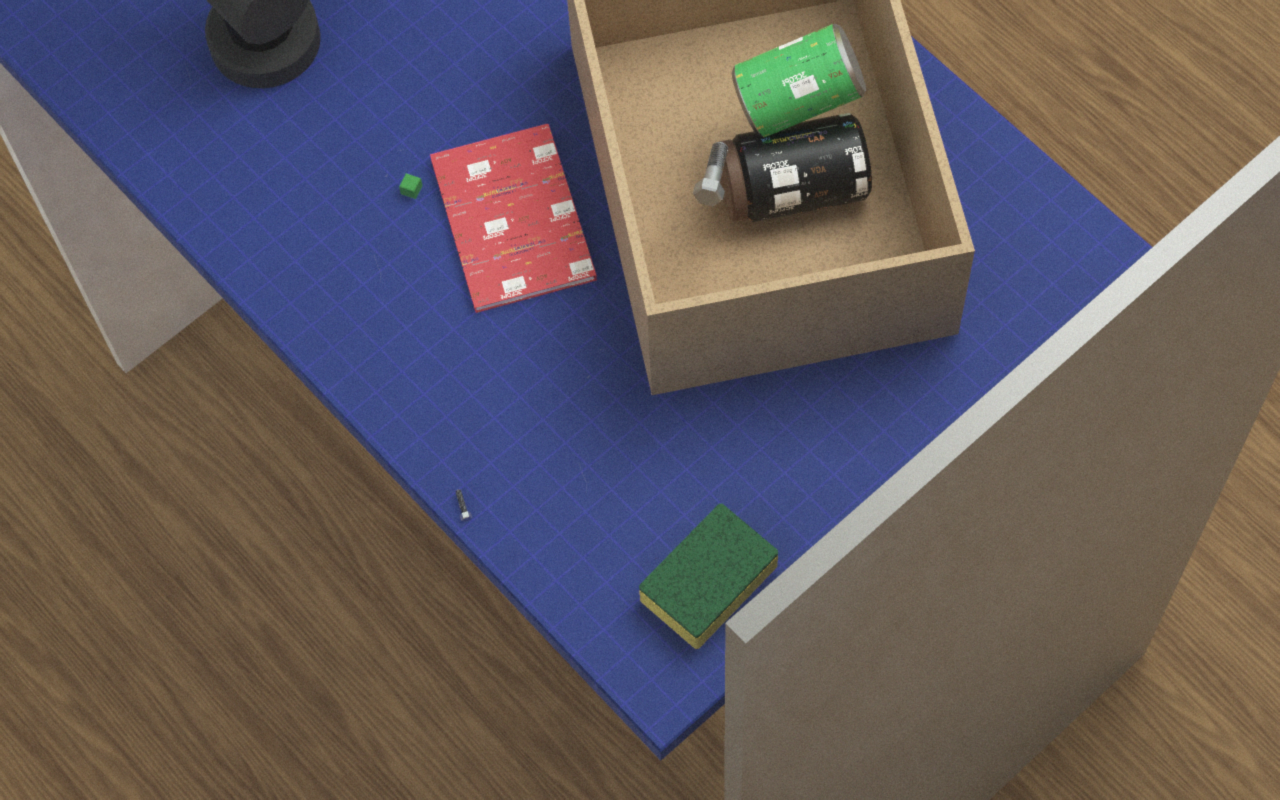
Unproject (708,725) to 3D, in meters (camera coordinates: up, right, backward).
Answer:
(-0.411, 0.086, -3.180)

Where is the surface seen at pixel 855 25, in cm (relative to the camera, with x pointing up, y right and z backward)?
(38.0, 21.9, -255.7)

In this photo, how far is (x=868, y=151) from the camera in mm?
2495

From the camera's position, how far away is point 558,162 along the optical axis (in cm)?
249.1

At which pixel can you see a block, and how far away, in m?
(410,186), 2.478 m

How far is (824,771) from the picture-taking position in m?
2.225

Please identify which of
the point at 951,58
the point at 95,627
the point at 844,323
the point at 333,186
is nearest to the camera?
the point at 844,323

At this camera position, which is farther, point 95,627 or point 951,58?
point 951,58

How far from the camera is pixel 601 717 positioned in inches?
125.54

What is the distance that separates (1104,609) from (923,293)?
563mm

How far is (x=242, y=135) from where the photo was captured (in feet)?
8.291

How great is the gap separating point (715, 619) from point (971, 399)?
338 mm

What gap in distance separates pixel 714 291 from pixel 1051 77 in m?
1.284

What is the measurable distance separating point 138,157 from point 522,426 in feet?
1.615

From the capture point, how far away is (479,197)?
247.7 cm

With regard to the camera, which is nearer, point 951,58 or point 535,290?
point 535,290

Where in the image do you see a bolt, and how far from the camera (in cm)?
(713, 174), 237.1 cm

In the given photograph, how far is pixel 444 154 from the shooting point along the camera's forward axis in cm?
249.8

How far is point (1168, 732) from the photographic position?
315.9cm
